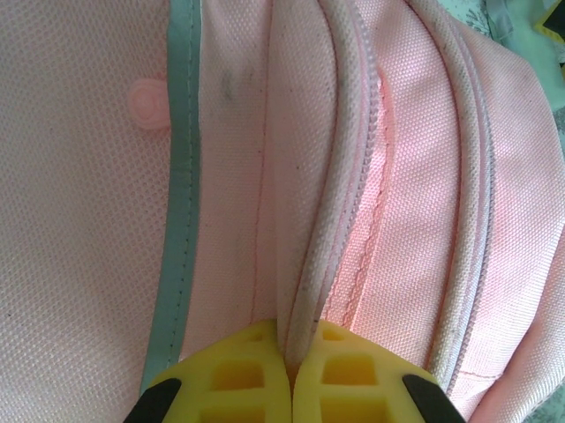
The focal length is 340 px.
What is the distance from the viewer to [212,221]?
0.099m

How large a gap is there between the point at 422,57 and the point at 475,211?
47mm

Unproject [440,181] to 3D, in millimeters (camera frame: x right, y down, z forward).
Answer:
(44, -9, 99)

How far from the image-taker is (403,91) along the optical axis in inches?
3.83

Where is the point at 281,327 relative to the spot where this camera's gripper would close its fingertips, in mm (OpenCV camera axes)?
(-3, -8, -16)

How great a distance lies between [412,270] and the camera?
101 mm

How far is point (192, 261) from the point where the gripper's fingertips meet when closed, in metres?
0.036

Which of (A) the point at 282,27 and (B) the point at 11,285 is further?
(B) the point at 11,285

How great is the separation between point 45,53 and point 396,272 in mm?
117

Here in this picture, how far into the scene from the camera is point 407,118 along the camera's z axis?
0.098m

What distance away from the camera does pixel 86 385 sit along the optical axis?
0.102 m

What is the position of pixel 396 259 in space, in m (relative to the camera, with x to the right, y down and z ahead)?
(0.033, 0.014, 0.101)

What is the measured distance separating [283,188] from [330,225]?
1.3 cm

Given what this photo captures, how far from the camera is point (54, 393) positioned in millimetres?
101

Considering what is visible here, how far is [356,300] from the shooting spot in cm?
10.0

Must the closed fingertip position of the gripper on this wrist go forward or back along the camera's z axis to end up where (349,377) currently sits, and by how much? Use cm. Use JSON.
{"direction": "back", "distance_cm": 2.3}

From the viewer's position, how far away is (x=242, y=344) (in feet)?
0.251

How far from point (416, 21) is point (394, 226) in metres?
0.061

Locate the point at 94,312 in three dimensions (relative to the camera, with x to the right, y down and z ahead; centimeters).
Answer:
(-5.7, 3.0, 10.2)

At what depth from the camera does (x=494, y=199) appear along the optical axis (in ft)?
0.330

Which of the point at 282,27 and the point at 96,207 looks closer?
the point at 282,27

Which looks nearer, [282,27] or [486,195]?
[282,27]

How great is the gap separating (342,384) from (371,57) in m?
0.070

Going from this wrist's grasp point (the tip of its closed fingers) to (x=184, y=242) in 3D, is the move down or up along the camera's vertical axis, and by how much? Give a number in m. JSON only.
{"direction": "up", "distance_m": 0.025}

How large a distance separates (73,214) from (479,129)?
0.121m
